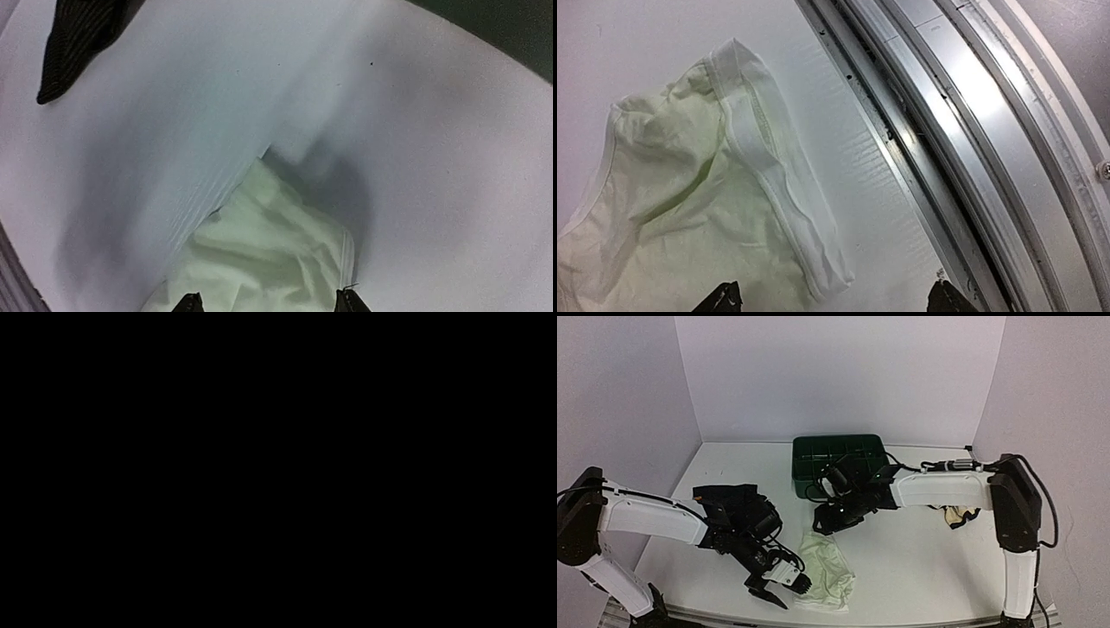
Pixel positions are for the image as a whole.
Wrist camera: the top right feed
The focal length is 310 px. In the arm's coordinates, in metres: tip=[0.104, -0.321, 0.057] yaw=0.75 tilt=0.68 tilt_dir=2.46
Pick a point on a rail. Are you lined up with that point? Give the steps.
Rail: at (989, 110)
Going straight down, the gripper lands at: (847, 271)
Error right in the picture: about 0.075 m
Error up in the picture: about 0.078 m
Picture right, in the arm's axes = (cos(yaw), sin(yaw)) = (cos(0.75), sin(0.75)) = (0.732, 0.682)
Picture up, in the arm's axes = (-sin(yaw), cos(yaw)) = (-0.682, 0.732)
Move = error right * picture right + error up * picture up = 0.075 * (0.732, 0.682) + 0.078 * (-0.682, 0.732) = (0.002, 0.108) m
Goal = tip + move = (0.104, -0.321) + (0.002, 0.108) = (0.106, -0.213) m
Length of the move = sqrt(0.002^2 + 0.108^2) = 0.108 m
Lined up (within 0.02 m)? 0.108 >= 0.02, so no
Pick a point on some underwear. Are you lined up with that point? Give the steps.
Underwear: at (679, 201)
Going straight down, the gripper lands at: (847, 271)
Error right in the picture: about -0.092 m
Error up in the picture: about 0.033 m
Picture right, in the arm's axes = (cos(yaw), sin(yaw)) = (cos(0.75), sin(0.75)) = (0.732, 0.682)
Picture up, in the arm's axes = (-sin(yaw), cos(yaw)) = (-0.682, 0.732)
Move = error right * picture right + error up * picture up = -0.092 * (0.732, 0.682) + 0.033 * (-0.682, 0.732) = (-0.090, -0.039) m
Goal = tip + move = (0.104, -0.321) + (-0.090, -0.039) = (0.014, -0.360) m
Length of the move = sqrt((-0.090)^2 + (-0.039)^2) = 0.098 m
Lined up (within 0.02 m)? 0.098 >= 0.02, so no
